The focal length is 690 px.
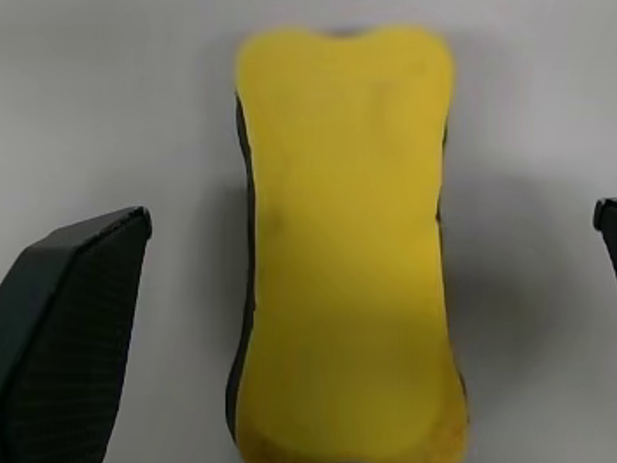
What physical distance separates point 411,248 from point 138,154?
55 millimetres

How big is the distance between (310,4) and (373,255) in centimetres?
5.8

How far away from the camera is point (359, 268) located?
0.105 m

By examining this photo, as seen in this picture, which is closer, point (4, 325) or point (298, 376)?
point (4, 325)

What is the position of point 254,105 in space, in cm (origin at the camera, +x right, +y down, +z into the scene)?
(-0.9, -2.0, 11.1)

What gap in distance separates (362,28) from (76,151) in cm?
6.0

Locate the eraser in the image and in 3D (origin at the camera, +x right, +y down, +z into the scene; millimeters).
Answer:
(345, 250), at (6, 3, 106)

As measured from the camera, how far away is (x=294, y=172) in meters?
0.109

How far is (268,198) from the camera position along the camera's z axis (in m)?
0.108

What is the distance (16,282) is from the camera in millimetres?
72

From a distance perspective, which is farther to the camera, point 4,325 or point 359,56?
point 359,56

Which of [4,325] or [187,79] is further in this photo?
[187,79]

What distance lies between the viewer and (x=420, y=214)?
10.7 centimetres

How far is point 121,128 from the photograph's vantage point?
0.427 ft

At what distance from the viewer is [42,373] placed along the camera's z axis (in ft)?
0.221

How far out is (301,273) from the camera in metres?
0.105

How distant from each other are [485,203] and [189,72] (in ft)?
0.201

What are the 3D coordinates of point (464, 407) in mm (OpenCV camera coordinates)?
(22, 25, 101)
